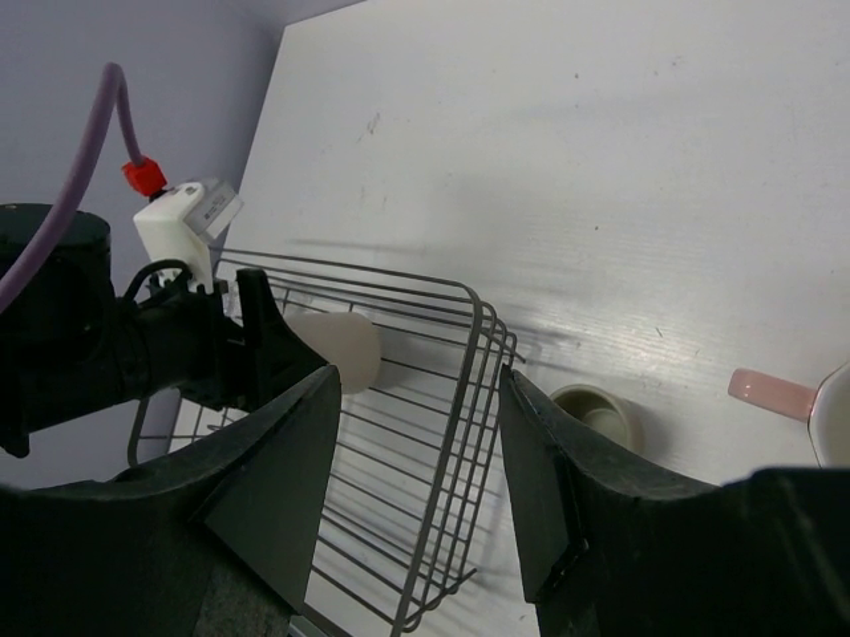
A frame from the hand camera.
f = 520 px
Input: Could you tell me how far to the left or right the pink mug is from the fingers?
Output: right: 16.9 cm
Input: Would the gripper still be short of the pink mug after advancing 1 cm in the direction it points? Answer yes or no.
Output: yes
